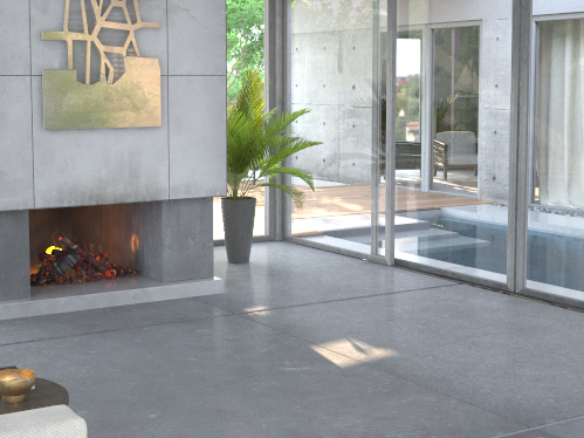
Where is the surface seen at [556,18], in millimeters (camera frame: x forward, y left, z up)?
(7706, -1950, 1483)

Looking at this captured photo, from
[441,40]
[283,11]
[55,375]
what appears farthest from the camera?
[283,11]

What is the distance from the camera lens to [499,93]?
27.1ft

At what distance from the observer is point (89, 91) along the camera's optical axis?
7369 millimetres

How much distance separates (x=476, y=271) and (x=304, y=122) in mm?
2690

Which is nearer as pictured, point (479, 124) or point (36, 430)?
point (36, 430)

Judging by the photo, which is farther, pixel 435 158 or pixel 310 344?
pixel 435 158

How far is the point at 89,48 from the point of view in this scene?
7338mm

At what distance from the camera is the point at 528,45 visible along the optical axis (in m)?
7.94

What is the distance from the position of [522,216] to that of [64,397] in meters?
4.95

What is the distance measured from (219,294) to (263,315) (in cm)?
81

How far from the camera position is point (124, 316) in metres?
7.37

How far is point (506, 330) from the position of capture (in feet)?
23.0

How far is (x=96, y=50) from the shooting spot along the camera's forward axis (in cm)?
738

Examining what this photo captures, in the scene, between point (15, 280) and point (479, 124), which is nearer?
point (15, 280)

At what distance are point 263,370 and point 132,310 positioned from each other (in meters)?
1.84

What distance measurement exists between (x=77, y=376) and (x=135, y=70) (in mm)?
2592

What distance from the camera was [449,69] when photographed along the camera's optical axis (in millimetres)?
8710

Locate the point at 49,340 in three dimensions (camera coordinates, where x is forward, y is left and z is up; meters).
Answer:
(6.69, 1.57, -0.78)

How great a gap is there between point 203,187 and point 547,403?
11.3ft

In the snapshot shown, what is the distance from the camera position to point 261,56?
1065 cm

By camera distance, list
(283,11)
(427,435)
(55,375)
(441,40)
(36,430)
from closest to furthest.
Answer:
(36,430), (427,435), (55,375), (441,40), (283,11)

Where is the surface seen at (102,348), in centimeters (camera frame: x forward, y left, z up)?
(649, 119, -81)
